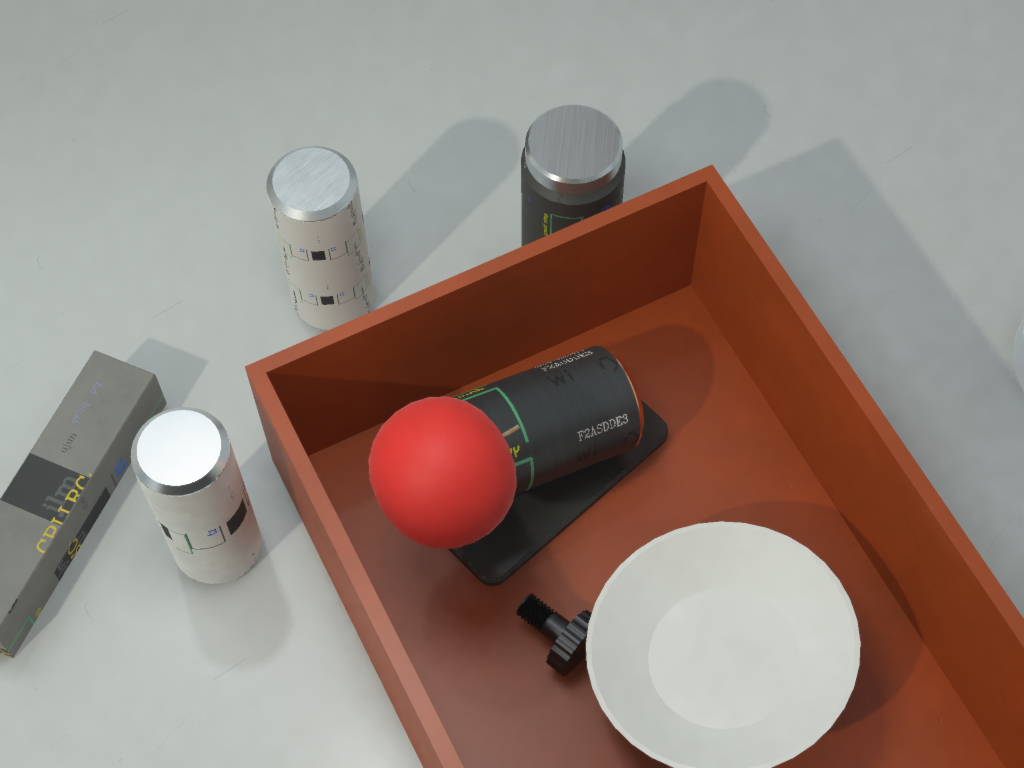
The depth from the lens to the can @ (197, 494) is 0.931 m.
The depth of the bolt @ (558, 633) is 0.995 m.
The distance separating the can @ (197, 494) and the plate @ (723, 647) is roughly 0.305 m.
